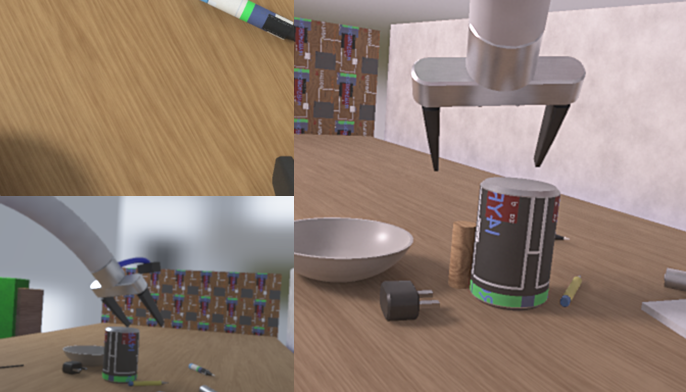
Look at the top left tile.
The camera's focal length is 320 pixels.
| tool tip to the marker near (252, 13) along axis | 161 millimeters |
